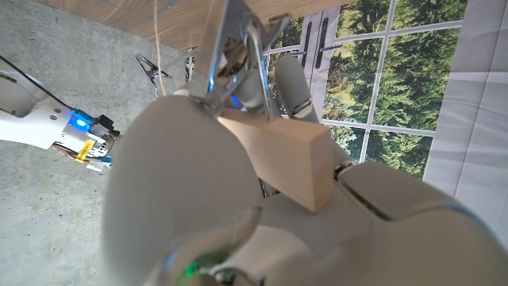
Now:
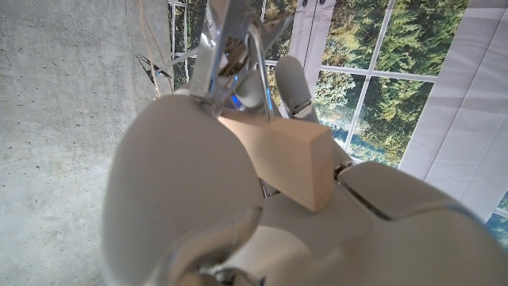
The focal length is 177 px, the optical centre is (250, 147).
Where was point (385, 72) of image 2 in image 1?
[383, 126]
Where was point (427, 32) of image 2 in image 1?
[417, 92]
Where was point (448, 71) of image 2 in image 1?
[445, 127]
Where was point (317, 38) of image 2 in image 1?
[315, 96]
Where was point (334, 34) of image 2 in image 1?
[331, 93]
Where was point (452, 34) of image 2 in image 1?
[441, 94]
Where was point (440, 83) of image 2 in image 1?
[440, 138]
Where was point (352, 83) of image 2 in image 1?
[353, 136]
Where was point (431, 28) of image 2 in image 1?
[420, 89]
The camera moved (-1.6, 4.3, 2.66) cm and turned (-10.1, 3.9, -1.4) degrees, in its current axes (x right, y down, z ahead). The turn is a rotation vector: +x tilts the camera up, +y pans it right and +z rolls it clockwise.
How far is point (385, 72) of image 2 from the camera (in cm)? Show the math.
Same point in image 1: (383, 126)
Lens distortion: small, but non-square pixels can throw off triangulation
Estimated depth ≈ 40.3 cm
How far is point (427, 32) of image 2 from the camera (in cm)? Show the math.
Same point in image 1: (417, 92)
Lens distortion: small, but non-square pixels can throw off triangulation
Estimated depth ≈ 35.5 cm
